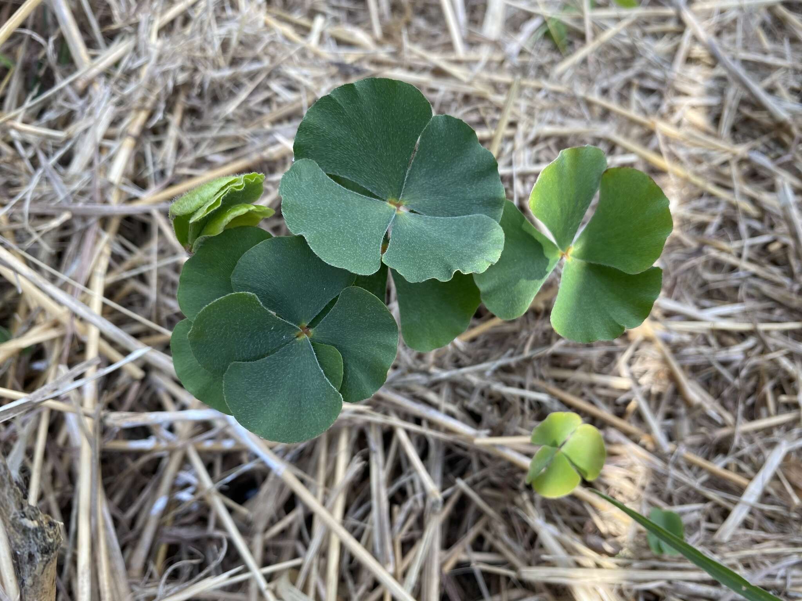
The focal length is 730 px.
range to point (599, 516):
0.186m.
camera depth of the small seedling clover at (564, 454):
0.170m.
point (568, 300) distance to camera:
0.148m.
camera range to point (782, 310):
0.215m.
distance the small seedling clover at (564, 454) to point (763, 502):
0.066m.
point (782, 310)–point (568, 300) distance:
0.103m.
